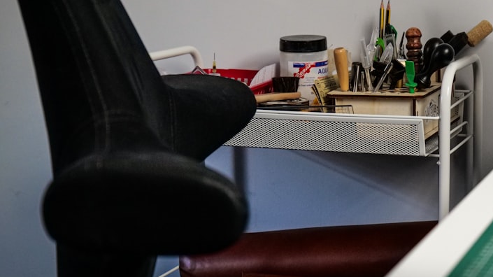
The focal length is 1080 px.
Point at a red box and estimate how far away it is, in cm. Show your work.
Position in the image: (244, 78)
Edge pixels: (205, 68), (271, 88)
Span in pixels = √((271 - 205)² + (88 - 68)²) = 69 px
True span ≈ 13.9 cm
Depth = focal length · true span / span in pixels = 1080 · 13.9 / 69 = 217.6 cm
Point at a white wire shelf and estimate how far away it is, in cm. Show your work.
Position in the image: (343, 132)
Edge pixels: (225, 145), (460, 124)
Span in pixels = √((460 - 225)² + (145 - 124)²) = 236 px
True span ≈ 41.4 cm
Depth = focal length · true span / span in pixels = 1080 · 41.4 / 236 = 189.5 cm
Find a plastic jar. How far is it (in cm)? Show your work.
Position in the image: (303, 61)
Edge pixels: (298, 35), (312, 101)
Span in pixels = √((312 - 298)² + (101 - 35)²) = 67 px
True span ≈ 12.7 cm
Depth = focal length · true span / span in pixels = 1080 · 12.7 / 67 = 204.7 cm
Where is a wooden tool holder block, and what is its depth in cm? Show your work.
Position in the image: (399, 104)
Edge pixels: (328, 94), (461, 111)
Span in pixels = √((461 - 328)² + (111 - 94)²) = 134 px
True span ≈ 23.6 cm
Depth = focal length · true span / span in pixels = 1080 · 23.6 / 134 = 190.2 cm
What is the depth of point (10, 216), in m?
2.413
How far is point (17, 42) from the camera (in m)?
2.374
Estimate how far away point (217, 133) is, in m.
1.172
